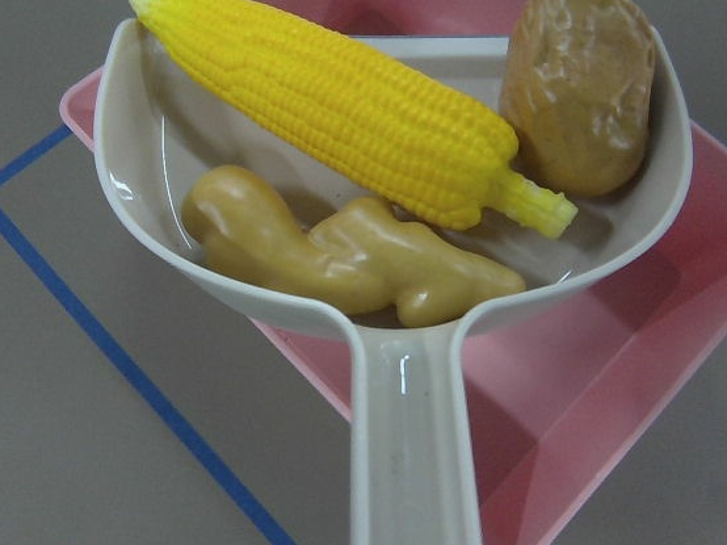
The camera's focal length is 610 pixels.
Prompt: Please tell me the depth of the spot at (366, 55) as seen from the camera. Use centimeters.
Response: 22.6

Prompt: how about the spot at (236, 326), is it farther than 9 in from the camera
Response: yep

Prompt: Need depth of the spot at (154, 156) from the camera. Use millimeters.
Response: 246

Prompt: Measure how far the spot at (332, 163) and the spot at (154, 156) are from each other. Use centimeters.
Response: 7.3

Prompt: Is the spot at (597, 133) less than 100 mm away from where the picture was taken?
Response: nope

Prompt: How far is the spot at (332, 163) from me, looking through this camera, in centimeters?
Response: 23.4

